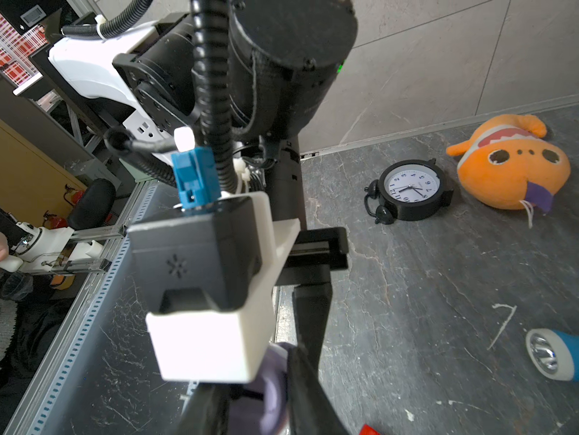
Input: Relative to the camera, is pixel (388,229) nearer than pixel (480,114)?
(A) Yes (B) No
Output: (A)
Input: Relative to the camera, is pixel (40,251) nearer than the alarm clock at (410,191)?
(A) Yes (B) No
Output: (B)
Input: Relative to the camera, is pixel (252,374) nearer than pixel (530,341)?
(A) No (B) Yes
Output: (B)
Input: Relative to the camera, is pixel (194,186) nearer than pixel (29,417)?
(A) Yes (B) No
Output: (A)
